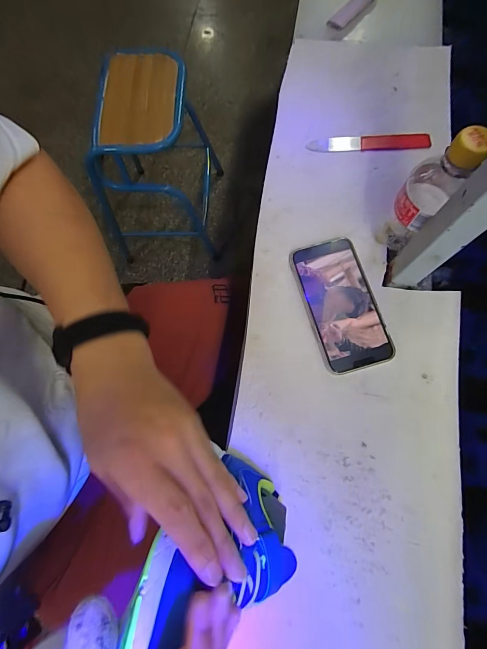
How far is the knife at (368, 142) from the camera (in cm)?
45.7
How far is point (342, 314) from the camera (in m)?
0.394
